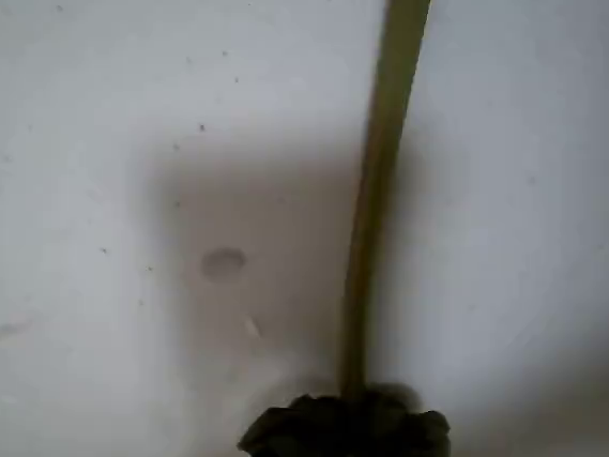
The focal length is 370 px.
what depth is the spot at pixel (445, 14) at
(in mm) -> 79 millimetres.
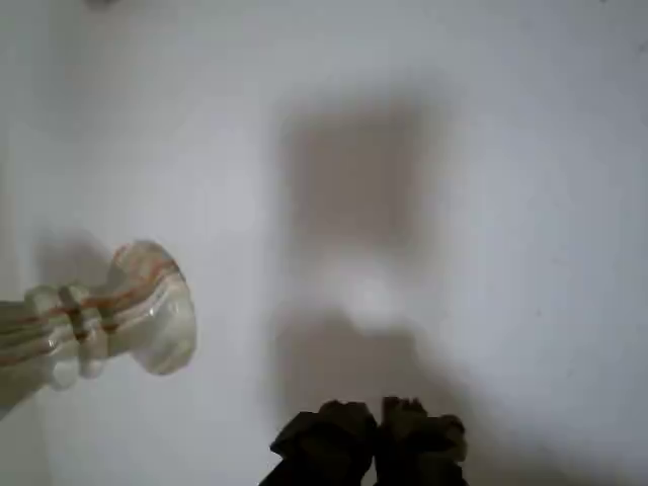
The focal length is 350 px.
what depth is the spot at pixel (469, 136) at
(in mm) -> 103 millimetres.
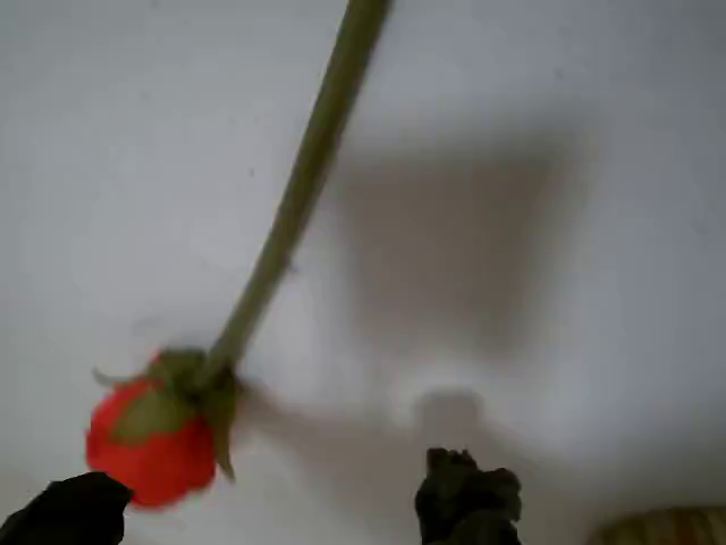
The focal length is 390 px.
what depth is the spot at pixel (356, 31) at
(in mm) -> 88 millimetres.
